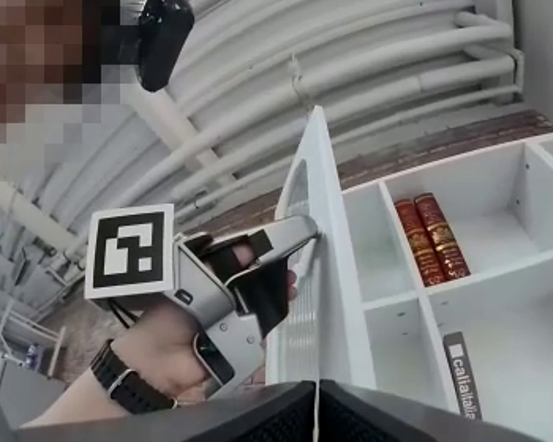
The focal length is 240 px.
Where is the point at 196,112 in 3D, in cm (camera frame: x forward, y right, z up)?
(149.2, -50.9, 68.6)

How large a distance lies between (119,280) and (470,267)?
0.722 m

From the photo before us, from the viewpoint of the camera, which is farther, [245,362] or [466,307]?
[466,307]

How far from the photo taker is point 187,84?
53.86 inches

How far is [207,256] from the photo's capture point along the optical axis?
7.25 inches

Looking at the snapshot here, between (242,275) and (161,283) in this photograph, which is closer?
(161,283)

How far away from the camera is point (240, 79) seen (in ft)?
4.355

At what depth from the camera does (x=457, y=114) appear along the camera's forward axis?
1.044 metres

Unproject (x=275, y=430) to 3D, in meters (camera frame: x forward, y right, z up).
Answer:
(0.066, -0.003, -0.074)

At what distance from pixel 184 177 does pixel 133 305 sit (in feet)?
5.158

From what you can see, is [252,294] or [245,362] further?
[252,294]

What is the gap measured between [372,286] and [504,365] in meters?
0.398

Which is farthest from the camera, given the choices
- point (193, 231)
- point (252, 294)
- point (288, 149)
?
point (193, 231)

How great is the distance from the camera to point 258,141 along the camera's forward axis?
1180mm

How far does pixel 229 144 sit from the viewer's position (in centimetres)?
158.4

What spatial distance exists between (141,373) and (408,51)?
1195mm

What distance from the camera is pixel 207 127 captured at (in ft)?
5.114

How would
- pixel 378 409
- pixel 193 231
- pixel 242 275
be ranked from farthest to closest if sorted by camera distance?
pixel 193 231 > pixel 242 275 > pixel 378 409

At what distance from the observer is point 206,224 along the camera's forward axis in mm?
1568

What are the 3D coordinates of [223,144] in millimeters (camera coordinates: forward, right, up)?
(1588, -350, 503)

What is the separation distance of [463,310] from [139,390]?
0.516m

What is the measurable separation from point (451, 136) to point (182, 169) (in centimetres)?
156.3

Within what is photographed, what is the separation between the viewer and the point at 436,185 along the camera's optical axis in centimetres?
53.0
